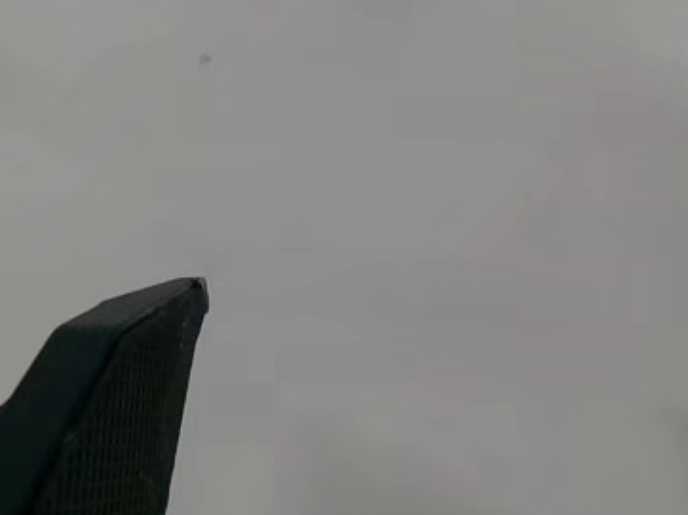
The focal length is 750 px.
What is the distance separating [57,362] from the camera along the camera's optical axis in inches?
2.93

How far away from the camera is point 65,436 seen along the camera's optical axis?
64mm

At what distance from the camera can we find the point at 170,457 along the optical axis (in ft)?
0.29

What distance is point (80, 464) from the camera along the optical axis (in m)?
0.07

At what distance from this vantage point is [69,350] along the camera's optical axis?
7.6cm

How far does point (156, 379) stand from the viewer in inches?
3.34

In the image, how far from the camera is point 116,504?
0.237ft

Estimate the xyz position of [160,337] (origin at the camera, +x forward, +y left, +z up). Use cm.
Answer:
(8.7, 2.1, -0.9)

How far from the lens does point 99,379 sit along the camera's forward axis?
71 mm

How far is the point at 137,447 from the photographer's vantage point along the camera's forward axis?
3.07 inches

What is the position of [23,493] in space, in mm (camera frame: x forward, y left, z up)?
(60, 25, -18)
